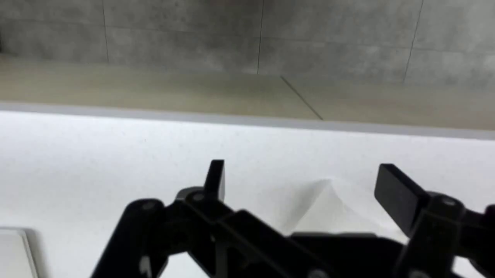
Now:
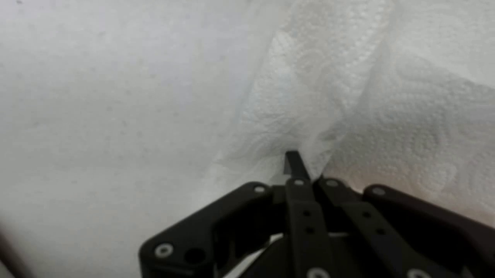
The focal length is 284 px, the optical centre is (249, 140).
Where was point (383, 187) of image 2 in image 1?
on the gripper
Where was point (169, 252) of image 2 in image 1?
on the gripper
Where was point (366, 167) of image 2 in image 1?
out of view
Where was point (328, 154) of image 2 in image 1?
out of view
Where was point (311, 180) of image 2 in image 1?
on the gripper
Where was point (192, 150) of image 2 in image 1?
out of view
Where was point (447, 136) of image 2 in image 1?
out of view
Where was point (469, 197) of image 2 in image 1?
out of view
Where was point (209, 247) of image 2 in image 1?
on the gripper
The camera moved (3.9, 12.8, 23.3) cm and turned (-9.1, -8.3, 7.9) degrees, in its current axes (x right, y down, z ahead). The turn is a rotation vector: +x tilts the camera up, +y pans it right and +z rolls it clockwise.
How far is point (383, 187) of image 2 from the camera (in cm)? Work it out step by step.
Same point in image 1: it moves with the camera, so can't triangulate
Estimated depth ≈ 12.2 cm
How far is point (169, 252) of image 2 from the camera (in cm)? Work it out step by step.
Same point in image 1: it moves with the camera, so can't triangulate
Estimated depth ≈ 8.5 cm
